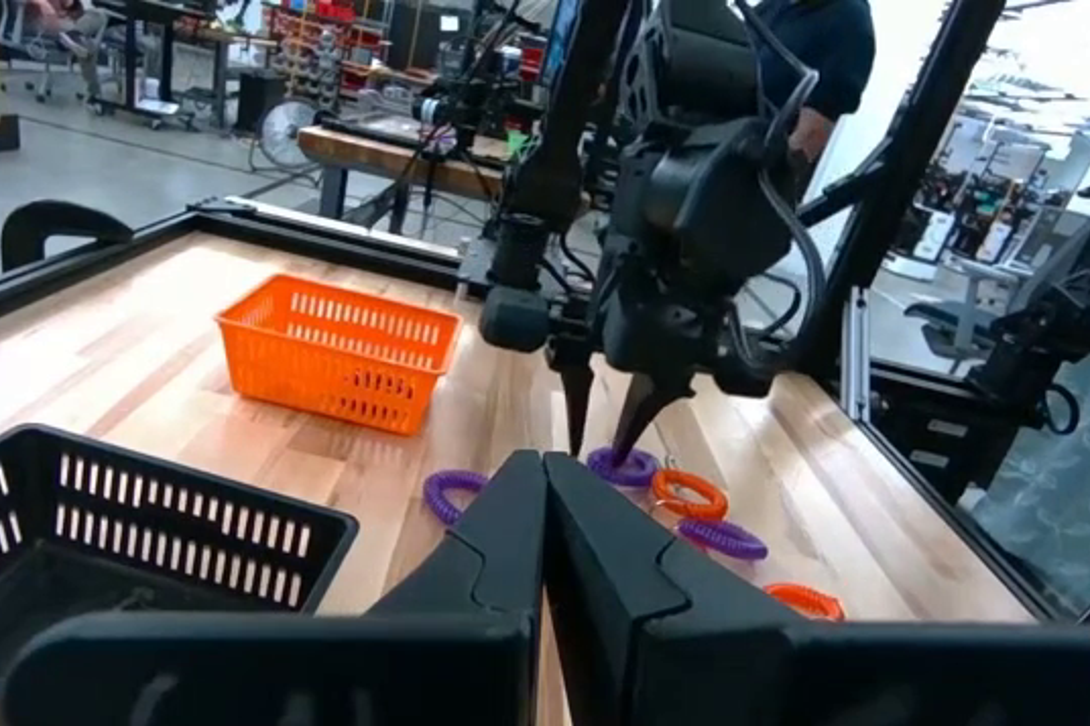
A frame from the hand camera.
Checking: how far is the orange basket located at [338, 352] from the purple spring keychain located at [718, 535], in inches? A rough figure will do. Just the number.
10
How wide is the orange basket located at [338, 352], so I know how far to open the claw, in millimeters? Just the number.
142
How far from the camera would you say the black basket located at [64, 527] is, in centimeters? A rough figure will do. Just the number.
29
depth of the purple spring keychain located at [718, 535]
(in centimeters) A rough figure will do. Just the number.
40
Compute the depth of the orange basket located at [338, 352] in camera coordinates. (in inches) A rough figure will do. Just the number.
16
